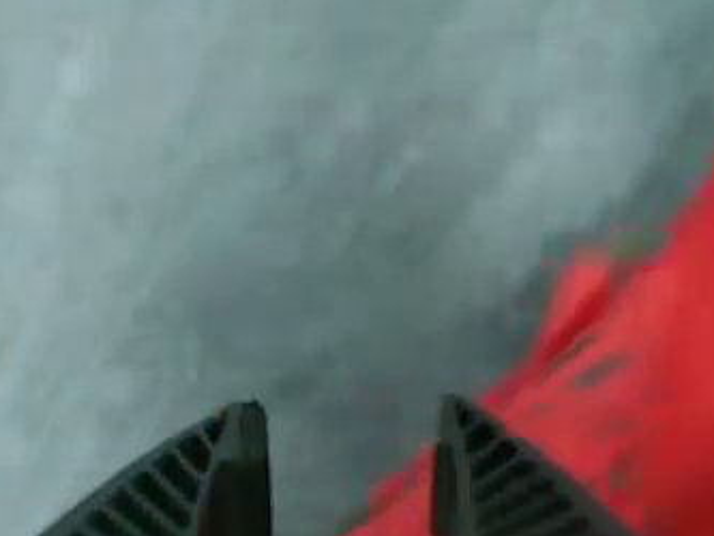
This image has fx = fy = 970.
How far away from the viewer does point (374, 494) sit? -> 19.6 centimetres
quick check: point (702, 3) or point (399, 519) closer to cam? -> point (399, 519)
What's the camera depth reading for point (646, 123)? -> 22.2 centimetres
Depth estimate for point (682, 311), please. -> 18.4 centimetres
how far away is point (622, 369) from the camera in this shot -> 18.4 centimetres
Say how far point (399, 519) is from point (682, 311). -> 6.7 centimetres
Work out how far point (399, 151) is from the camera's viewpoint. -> 22.3 centimetres
